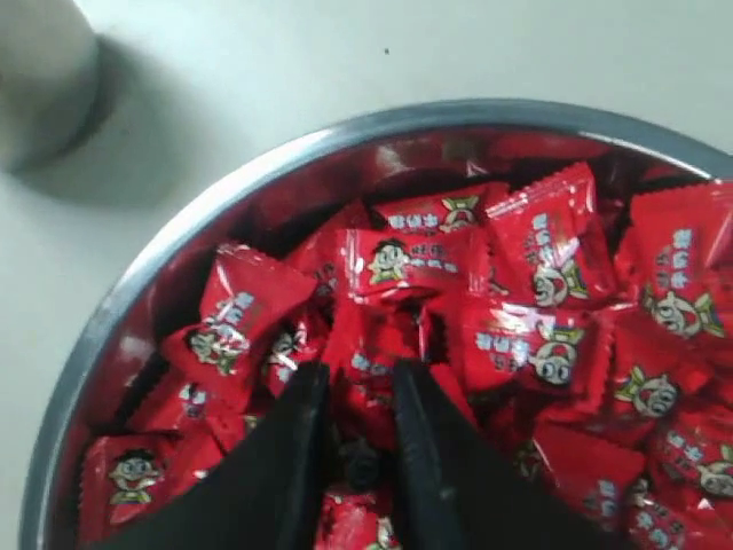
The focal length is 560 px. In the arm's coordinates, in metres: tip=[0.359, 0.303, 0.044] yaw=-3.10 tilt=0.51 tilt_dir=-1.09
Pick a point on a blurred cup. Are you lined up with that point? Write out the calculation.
Blurred cup: at (39, 68)
Where the gripper would land: (381, 386)
Offset right in the image ≈ -0.100 m
Offset up in the image ≈ 0.086 m
Image right, in the arm's axes = (cos(yaw), sin(yaw)) = (cos(-3.10), sin(-3.10)) = (-0.999, -0.042)
Image up, in the arm's axes = (-sin(yaw), cos(yaw)) = (0.042, -0.999)
Move = offset right · image right + offset up · image up = -0.100 · (-0.999, -0.042) + 0.086 · (0.042, -0.999) = (0.104, -0.082) m
Target = tip + move = (0.359, 0.303) + (0.104, -0.082) = (0.463, 0.221) m
Distance to move = √(0.104² + (-0.082)²) = 0.132 m
Lined up (within 0.02 m)? 0.132 ≥ 0.02, so no
